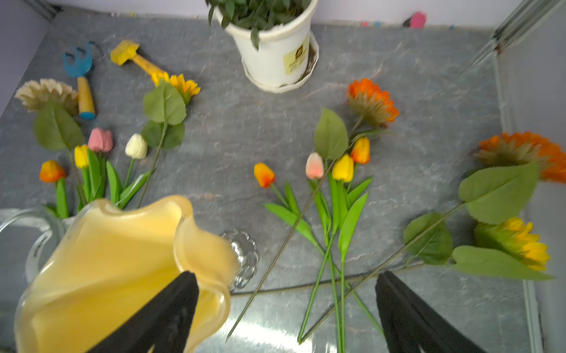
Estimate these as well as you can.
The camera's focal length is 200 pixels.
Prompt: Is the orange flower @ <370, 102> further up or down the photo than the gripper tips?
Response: Up

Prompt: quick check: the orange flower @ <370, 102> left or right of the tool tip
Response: Right

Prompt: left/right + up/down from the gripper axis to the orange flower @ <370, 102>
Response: 14.1 cm to the right and 3.6 cm up

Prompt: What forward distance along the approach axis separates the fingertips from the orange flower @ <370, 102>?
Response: 28.5 cm

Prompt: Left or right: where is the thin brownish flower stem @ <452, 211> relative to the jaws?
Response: Right

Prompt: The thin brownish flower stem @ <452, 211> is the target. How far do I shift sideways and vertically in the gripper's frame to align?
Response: 26.4 cm to the right and 10.4 cm down

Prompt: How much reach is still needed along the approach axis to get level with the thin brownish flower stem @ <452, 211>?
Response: 19.3 cm

